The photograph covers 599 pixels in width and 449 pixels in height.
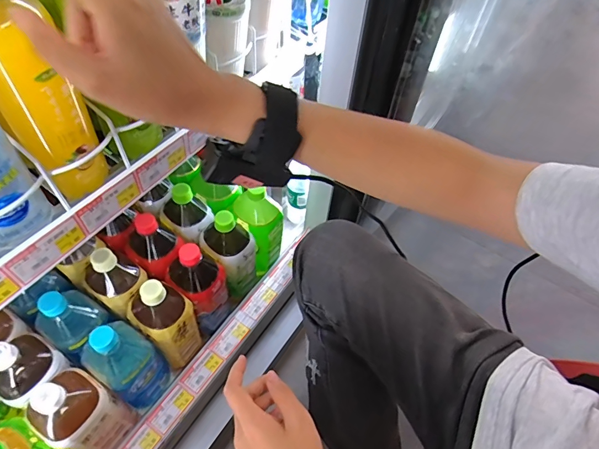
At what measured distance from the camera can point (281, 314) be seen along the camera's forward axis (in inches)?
32.26

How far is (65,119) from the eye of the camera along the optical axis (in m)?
0.320

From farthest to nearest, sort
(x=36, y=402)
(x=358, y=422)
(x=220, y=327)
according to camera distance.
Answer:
(x=220, y=327) → (x=358, y=422) → (x=36, y=402)

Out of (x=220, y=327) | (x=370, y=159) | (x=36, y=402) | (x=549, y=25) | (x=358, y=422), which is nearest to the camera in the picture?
(x=370, y=159)

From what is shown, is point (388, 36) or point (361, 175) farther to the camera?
point (388, 36)

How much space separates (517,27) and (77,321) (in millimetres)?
646

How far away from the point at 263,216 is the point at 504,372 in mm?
432

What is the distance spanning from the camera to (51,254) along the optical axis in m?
0.377

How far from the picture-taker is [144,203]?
702 millimetres

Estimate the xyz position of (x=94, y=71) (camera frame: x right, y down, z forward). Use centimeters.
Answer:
(-11.2, -8.3, 21.6)

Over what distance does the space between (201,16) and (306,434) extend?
0.395 metres

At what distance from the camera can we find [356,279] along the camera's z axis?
1.699 feet

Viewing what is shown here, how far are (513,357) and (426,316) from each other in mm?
101

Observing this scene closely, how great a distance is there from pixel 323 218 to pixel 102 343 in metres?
0.459

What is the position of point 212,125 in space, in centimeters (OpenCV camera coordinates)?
(-5.7, -6.5, 25.8)

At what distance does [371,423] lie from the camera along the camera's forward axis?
1.997 ft

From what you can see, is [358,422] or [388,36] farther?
[358,422]

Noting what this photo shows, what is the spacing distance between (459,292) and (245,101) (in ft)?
2.915

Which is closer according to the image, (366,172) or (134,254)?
(366,172)

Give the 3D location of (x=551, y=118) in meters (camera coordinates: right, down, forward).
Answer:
(0.266, -0.112, 0.418)

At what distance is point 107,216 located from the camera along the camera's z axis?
416 millimetres

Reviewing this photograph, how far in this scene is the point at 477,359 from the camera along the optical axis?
1.452ft

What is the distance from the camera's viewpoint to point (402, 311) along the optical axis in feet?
1.612
